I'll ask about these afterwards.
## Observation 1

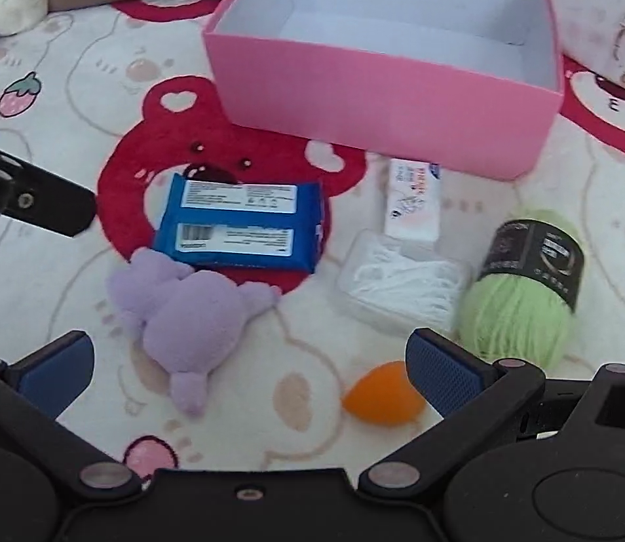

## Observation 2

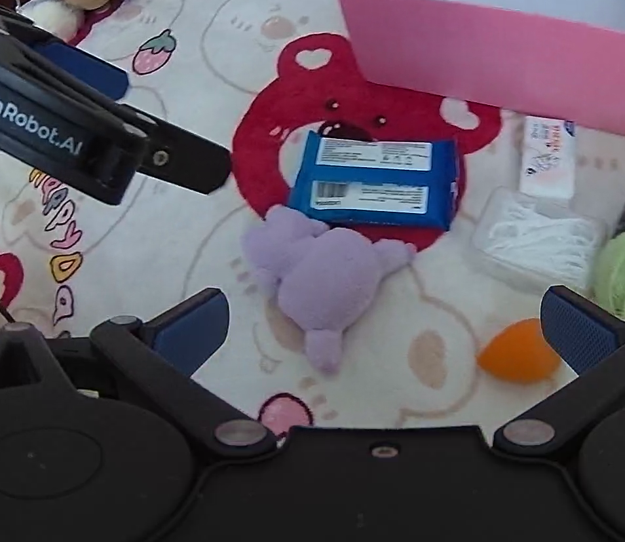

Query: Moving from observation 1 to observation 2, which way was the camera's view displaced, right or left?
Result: left
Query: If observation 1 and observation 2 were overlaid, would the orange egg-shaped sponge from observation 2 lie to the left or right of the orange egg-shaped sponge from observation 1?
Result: right
